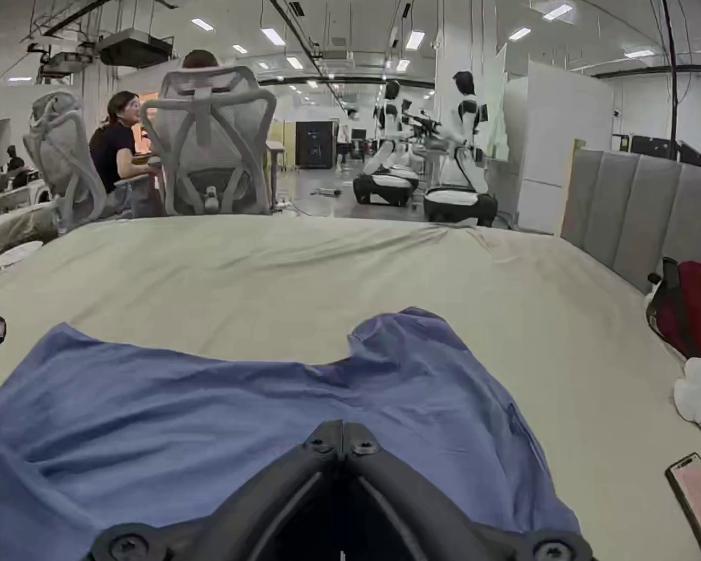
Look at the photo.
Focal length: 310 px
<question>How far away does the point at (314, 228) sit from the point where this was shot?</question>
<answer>Looking through the camera, the point at (314, 228) is about 87.7 cm away.</answer>
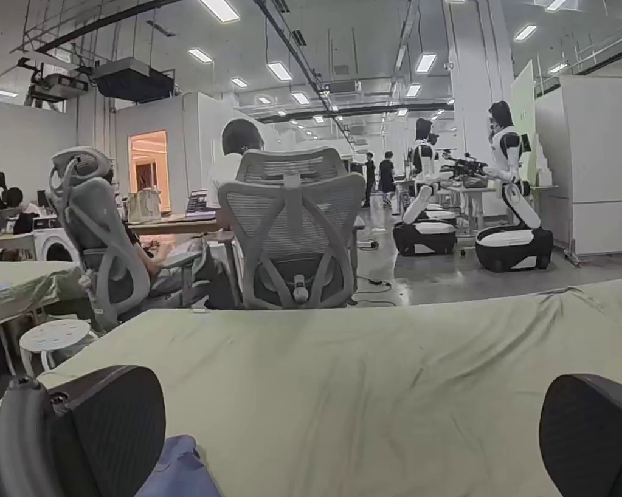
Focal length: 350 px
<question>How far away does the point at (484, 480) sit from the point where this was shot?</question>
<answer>Looking through the camera, the point at (484, 480) is about 39.0 cm away.</answer>
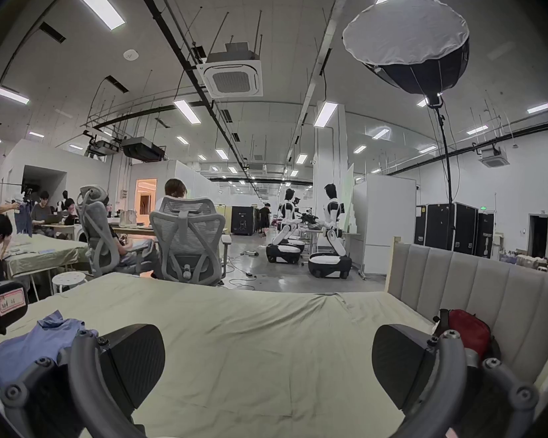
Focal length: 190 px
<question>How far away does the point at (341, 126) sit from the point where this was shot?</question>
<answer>Looking through the camera, the point at (341, 126) is about 574.6 cm away.</answer>
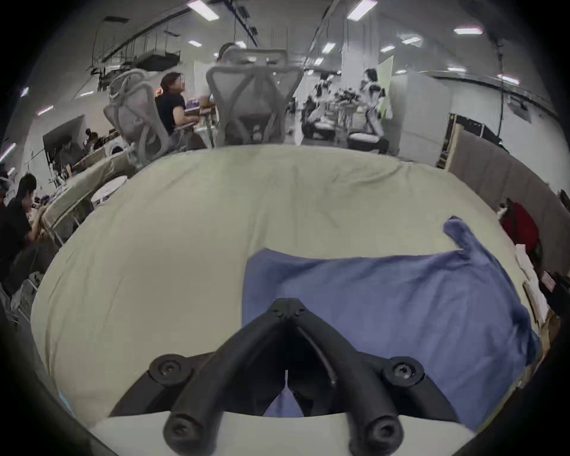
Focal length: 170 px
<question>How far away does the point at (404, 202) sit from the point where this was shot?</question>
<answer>Looking through the camera, the point at (404, 202) is about 40.4 cm away.</answer>
